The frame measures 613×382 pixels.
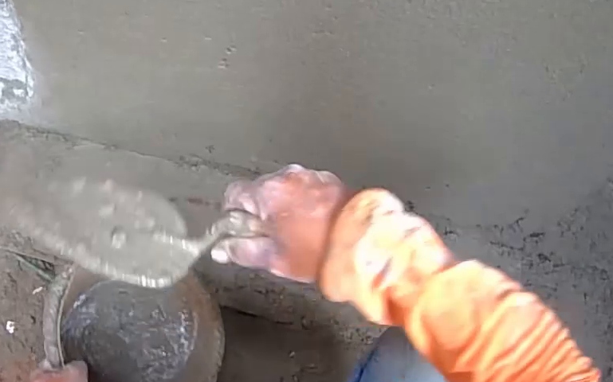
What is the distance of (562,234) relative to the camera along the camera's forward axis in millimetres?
890

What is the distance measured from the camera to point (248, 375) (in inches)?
30.33

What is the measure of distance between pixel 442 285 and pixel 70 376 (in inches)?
15.82

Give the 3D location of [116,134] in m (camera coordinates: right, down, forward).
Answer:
(-0.351, -0.108, 0.862)

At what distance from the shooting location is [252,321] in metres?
0.825

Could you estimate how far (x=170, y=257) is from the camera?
1.155ft

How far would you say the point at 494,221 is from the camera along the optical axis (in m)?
0.908

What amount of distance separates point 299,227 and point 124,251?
0.128 m

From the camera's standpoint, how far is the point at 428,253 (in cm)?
31.9

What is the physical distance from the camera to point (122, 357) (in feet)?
2.089

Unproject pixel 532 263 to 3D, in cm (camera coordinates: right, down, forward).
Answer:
(49.4, 14.5, 96.3)

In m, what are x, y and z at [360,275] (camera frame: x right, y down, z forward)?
(0.036, 0.053, 0.309)

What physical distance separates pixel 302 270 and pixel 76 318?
46.0 centimetres

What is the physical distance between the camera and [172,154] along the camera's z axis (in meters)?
0.897

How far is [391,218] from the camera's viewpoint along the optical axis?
1.064 feet
